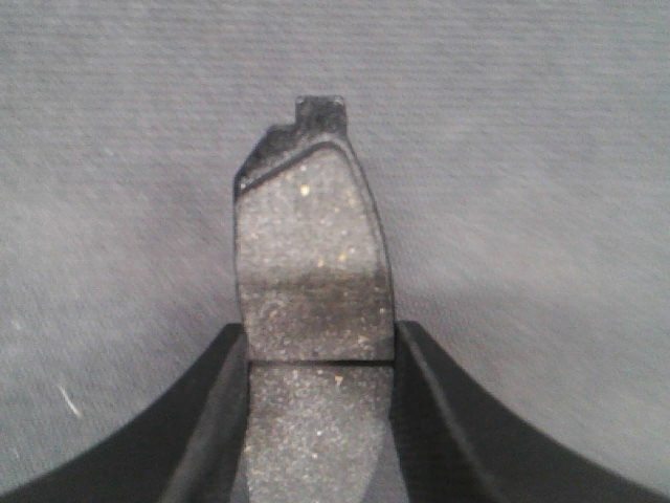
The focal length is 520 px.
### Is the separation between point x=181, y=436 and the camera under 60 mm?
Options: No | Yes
No

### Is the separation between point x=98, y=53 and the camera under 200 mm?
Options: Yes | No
Yes

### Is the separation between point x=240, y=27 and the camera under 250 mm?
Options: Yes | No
Yes

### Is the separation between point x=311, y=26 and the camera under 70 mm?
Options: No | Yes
No

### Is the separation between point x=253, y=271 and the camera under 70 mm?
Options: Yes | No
No

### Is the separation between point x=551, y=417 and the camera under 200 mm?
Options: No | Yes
Yes

